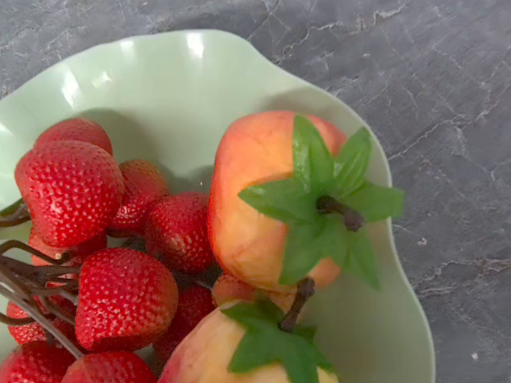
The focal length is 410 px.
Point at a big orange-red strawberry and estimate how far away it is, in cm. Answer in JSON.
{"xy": [128, 295], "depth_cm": 14.8}
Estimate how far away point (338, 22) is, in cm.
22.4
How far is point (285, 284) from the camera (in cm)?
11.8
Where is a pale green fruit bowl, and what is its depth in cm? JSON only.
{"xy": [165, 88], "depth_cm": 18.7}
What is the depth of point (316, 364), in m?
0.120
